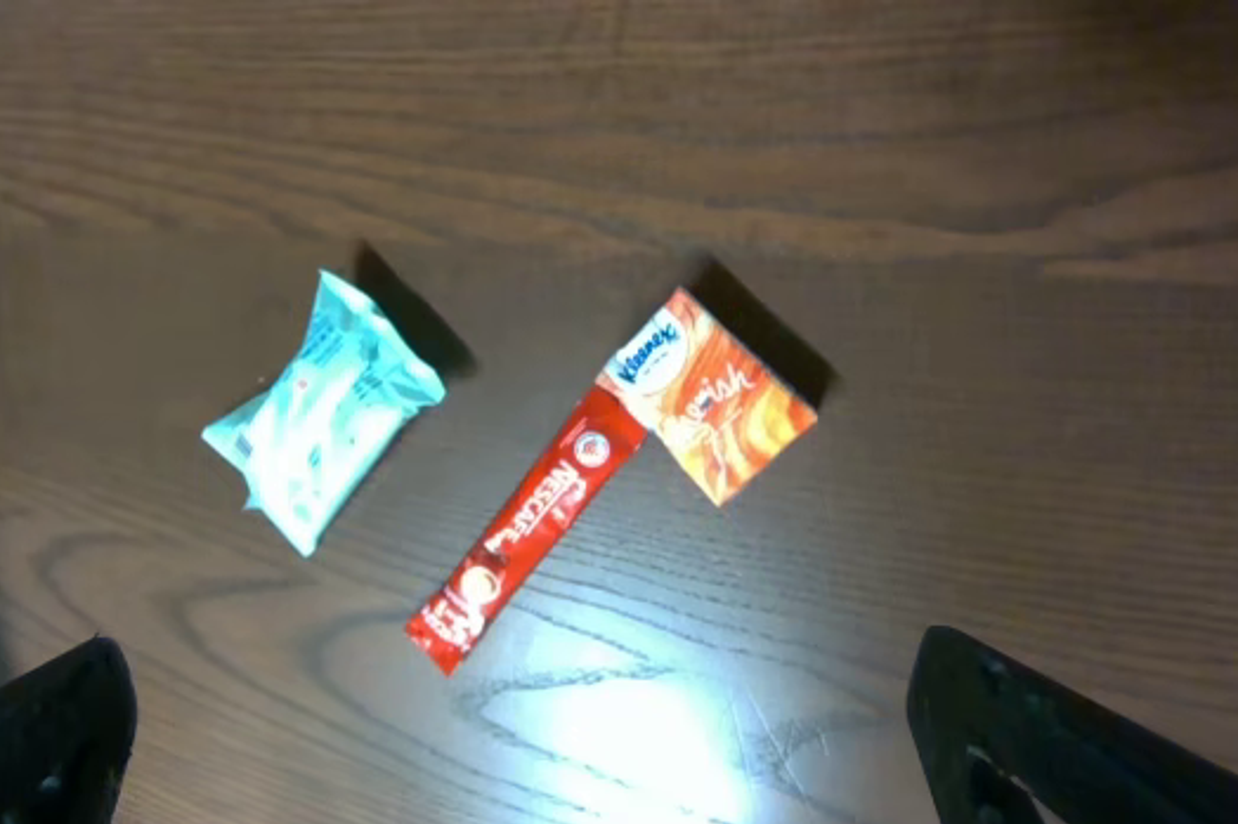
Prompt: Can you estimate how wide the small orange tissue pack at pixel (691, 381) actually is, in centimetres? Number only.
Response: 4.7

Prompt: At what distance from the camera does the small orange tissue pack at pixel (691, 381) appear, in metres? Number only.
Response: 0.295

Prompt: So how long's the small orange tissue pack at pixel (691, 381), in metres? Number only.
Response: 0.068

